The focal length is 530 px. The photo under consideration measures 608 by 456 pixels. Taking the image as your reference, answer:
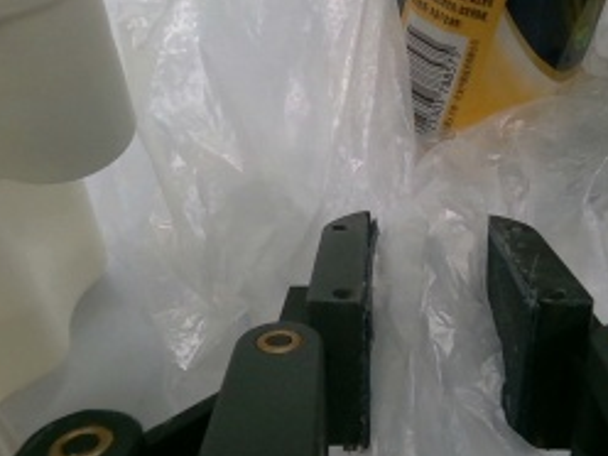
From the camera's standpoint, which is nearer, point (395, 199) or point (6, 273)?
point (6, 273)

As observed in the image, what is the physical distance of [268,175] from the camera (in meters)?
0.12

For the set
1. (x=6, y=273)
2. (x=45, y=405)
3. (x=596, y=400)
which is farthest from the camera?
(x=45, y=405)

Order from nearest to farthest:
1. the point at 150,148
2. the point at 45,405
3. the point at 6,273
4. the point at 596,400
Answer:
1. the point at 596,400
2. the point at 6,273
3. the point at 45,405
4. the point at 150,148

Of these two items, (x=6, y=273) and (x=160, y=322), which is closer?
(x=6, y=273)

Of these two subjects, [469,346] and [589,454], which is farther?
[469,346]

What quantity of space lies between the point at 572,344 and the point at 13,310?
0.09 m

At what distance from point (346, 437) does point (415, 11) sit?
96 millimetres

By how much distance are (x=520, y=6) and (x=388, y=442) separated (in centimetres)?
9.4

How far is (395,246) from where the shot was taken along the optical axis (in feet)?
0.33

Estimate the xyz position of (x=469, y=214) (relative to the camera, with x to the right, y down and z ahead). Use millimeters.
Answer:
(33, -3, 104)

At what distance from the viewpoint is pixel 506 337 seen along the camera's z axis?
8.3 centimetres

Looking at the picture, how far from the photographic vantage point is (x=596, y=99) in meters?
0.13

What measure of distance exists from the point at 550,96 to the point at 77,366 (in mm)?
123

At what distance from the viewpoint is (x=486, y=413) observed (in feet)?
0.28

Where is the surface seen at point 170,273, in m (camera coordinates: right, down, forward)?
(-0.026, 0.009, 0.108)

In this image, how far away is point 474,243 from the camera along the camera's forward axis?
0.327 ft

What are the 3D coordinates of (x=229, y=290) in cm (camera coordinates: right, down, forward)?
(-1.4, 1.2, 10.4)

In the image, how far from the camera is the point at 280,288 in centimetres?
10.4

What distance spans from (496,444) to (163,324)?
6.6 cm

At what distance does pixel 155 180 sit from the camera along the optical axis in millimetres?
124

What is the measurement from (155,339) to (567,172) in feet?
0.32

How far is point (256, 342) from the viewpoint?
0.231 ft
